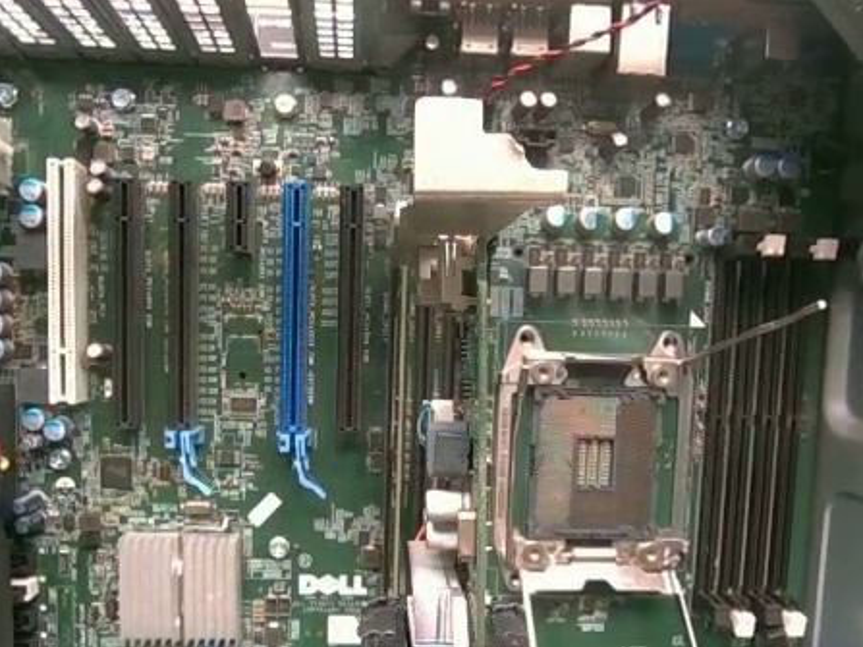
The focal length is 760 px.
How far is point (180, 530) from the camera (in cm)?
28.9
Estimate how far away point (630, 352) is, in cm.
29.4
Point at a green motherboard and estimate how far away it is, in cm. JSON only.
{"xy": [248, 421], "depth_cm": 28.7}
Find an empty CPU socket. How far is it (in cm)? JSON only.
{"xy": [593, 447], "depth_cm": 29.4}
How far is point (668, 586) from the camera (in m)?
0.29
